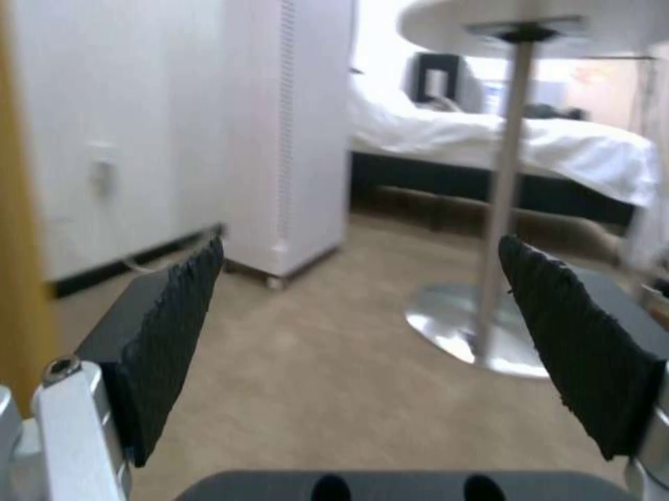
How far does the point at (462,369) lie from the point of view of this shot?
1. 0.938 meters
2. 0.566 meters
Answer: 1.
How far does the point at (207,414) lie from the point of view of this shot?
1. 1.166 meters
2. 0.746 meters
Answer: 2.
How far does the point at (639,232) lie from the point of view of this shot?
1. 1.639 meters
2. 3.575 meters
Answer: 1.
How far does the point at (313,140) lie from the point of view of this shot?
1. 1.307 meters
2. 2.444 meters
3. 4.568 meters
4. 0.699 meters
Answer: 1.
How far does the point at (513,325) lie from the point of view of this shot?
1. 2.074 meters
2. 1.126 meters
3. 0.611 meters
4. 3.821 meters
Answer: 2.
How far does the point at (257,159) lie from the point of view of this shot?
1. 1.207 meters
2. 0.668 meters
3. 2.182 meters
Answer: 1.
